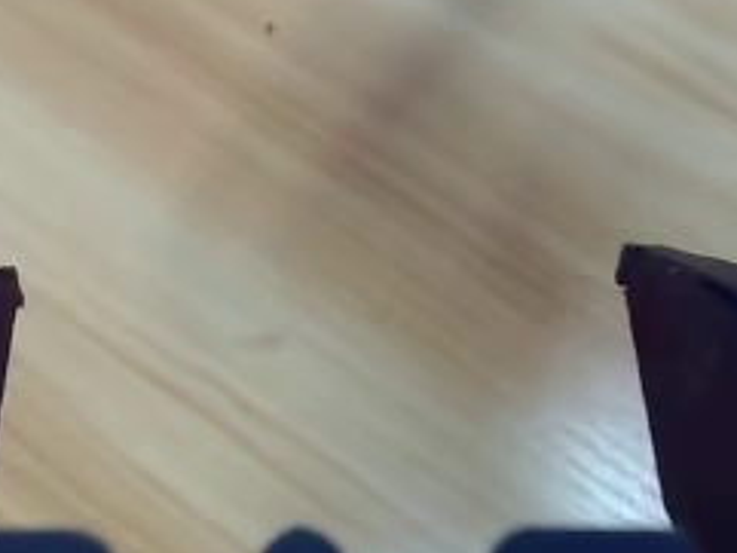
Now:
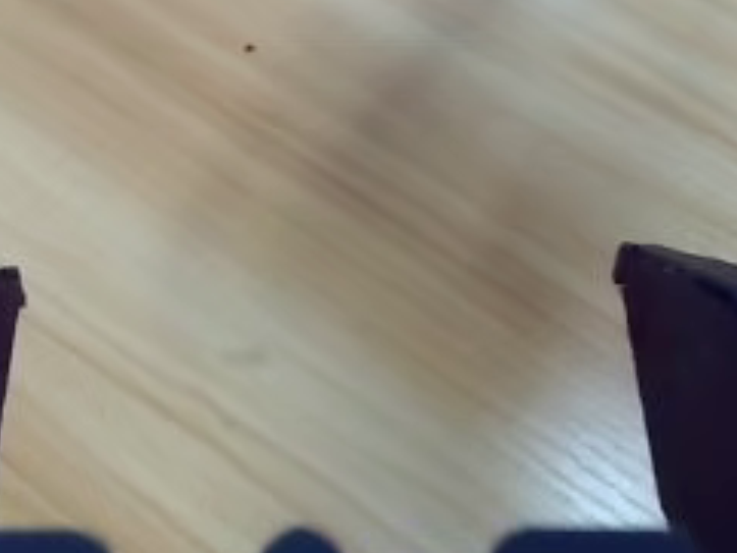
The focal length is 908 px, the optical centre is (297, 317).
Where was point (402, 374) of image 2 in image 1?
[418, 361]
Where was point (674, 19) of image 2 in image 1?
[703, 1]
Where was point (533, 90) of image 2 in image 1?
[557, 72]
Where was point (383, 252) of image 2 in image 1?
[401, 236]
